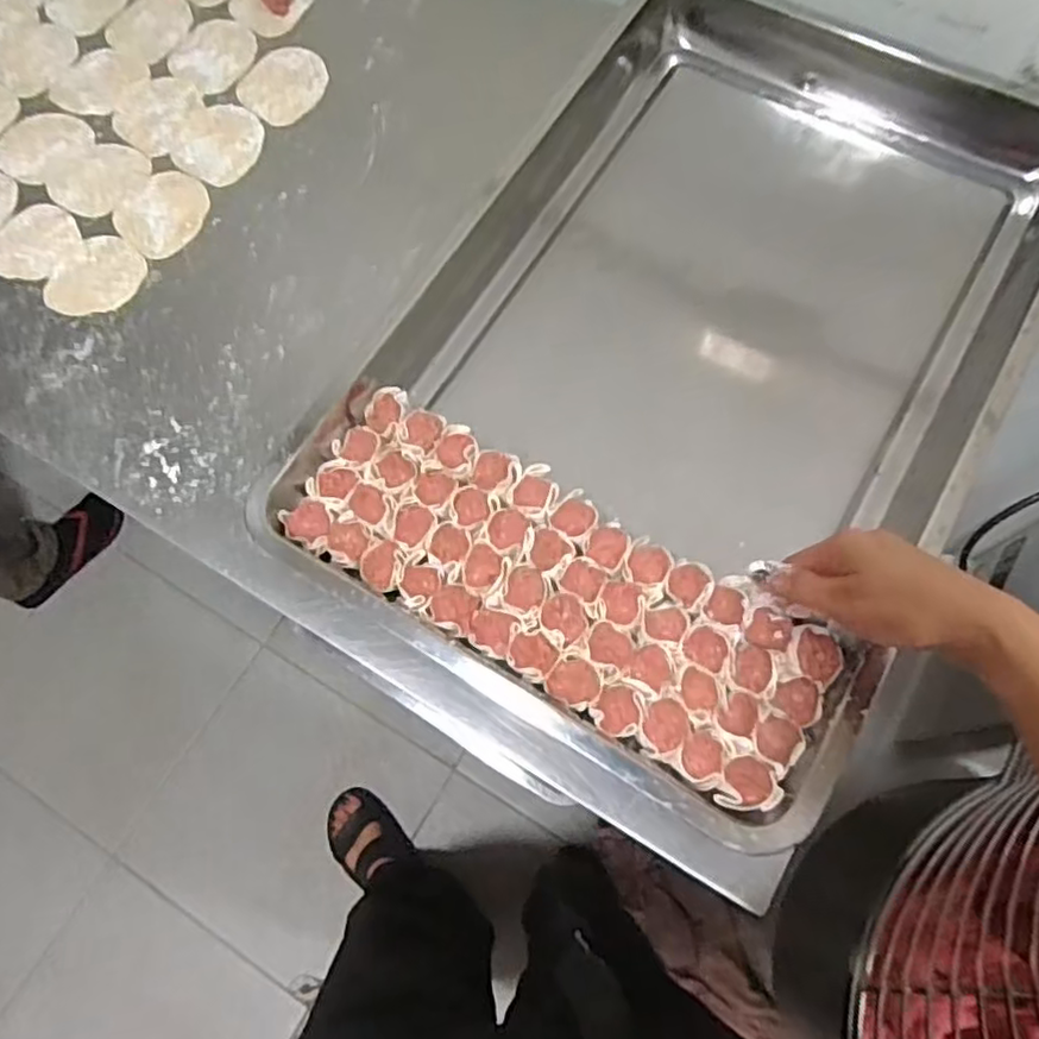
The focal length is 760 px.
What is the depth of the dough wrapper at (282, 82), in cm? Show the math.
Endpoints: (315, 52), (255, 116)
True size ≈ 7.8 cm
Size in the image = √((315 - 255)² + (116 - 52)²) = 88 px
Depth = focal length · true size / size in the image = 760 · 7.8 / 88 = 67.4 cm
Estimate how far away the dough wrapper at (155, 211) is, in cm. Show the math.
Endpoints: (132, 247), (198, 180)
True size ≈ 7.8 cm
Size in the image = √((198 - 132)² + (247 - 180)²) = 94 px
Depth = focal length · true size / size in the image = 760 · 7.8 / 94 = 63.1 cm
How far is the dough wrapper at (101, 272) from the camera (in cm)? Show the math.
Endpoints: (129, 244), (59, 314)
True size ≈ 8.0 cm
Size in the image = √((129 - 59)² + (314 - 244)²) = 99 px
Depth = focal length · true size / size in the image = 760 · 8.0 / 99 = 61.4 cm
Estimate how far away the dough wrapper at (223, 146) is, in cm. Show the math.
Endpoints: (169, 147), (263, 147)
True size ≈ 8.1 cm
Size in the image = 263 - 169 = 94 px
Depth = focal length · true size / size in the image = 760 · 8.1 / 94 = 65.5 cm
